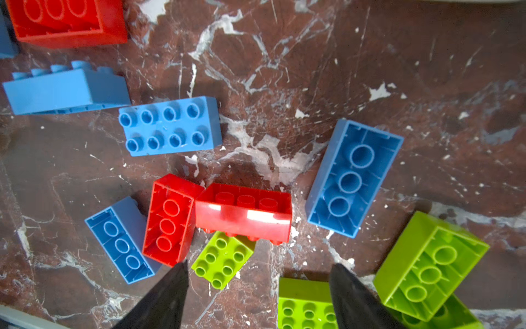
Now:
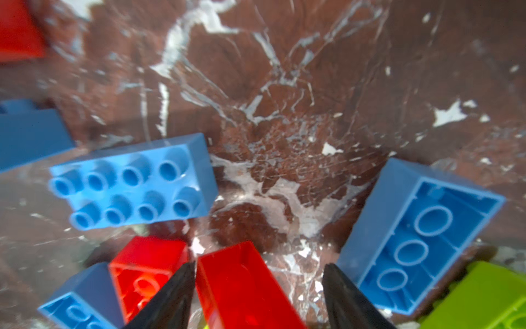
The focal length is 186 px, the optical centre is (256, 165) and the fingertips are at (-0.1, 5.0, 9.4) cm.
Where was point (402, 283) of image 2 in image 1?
[346, 210]
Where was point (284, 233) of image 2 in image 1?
[268, 180]
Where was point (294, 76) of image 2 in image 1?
[277, 62]
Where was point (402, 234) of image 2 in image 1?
[342, 168]
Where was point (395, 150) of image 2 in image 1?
[345, 116]
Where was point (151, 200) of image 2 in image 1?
[178, 133]
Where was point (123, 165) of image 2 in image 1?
[165, 106]
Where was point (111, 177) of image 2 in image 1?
[156, 115]
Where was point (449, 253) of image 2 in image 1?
[376, 183]
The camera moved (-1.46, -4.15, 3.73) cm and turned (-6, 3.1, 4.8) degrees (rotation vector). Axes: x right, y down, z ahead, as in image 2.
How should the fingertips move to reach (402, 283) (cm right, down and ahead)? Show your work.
In image 1: (346, 210)
Lens distortion: small
With the camera's turn undone = (346, 210) rotated by (6, -3.1, -4.8) degrees = (335, 182)
Parallax in y = 182 − 283 = -101 px
Pixels from centre = 182 − 165 = 17 px
Depth = (focal length × move down − pixels from centre × move ahead) / parallax = (186 × (-4.15) − 17 × 3.73) / (-101) = (-771.9 − 63.41) / (-101) = -835.31 / (-101) = 8.3 cm
Right of the camera ≈ 6.5 cm
Down from the camera ≈ 4.9 cm
From the fingertips = (right, down, depth) − fingertips = (6.5, 4.9, 8.3) − (-0.1, 5.0, 9.4) = (6.6, -0.1, -1.1) cm
Between the fingers? no
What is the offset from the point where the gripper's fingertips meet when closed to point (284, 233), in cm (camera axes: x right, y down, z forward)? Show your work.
In image 1: (268, 180)
Lens distortion: small
With the camera's turn undone = (268, 180) rotated by (6, -3.1, -4.8) degrees = (258, 160)
Parallax in y = 160 − 233 = -73 px
Pixels from centre = 160 − 165 = -5 px
Depth = (focal length × move down − pixels from centre × move ahead) / parallax = (186 × (-4.15) − (-5) × 3.73) / (-73) = (-771.9 − (-18.65)) / (-73) = -753.25 / (-73) = 10.3 cm
Right of the camera ≈ 1.6 cm
Down from the camera ≈ 3.5 cm
From the fingertips = (right, down, depth) − fingertips = (1.6, 3.5, 10.3) − (-0.1, 5.0, 9.4) = (1.7, -1.5, 0.9) cm
Between the fingers? maybe
